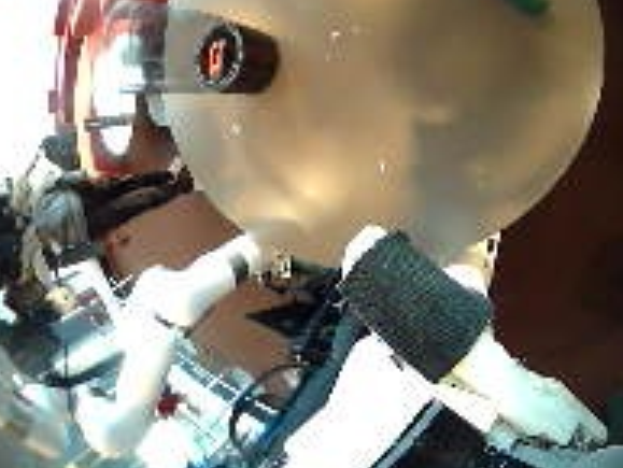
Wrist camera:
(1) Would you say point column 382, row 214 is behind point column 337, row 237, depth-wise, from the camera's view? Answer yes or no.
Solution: No.
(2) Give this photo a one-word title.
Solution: Robotics
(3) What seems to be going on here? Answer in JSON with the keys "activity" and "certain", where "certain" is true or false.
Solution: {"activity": "a robot with white arms seems to be working at a round tabletop", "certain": false}
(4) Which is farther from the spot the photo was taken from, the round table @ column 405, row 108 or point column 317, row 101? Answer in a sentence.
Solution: Of the round table @ column 405, row 108 and point column 317, row 101, the one sitting further away is point column 317, row 101.
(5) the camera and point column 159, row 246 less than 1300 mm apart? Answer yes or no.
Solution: No.
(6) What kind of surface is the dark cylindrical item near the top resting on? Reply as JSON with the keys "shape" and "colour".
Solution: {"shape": "round", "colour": "tan"}
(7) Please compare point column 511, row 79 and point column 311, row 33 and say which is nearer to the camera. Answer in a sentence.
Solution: Of point column 511, row 79 and point column 311, row 33, the shallower in depth is point column 511, row 79.
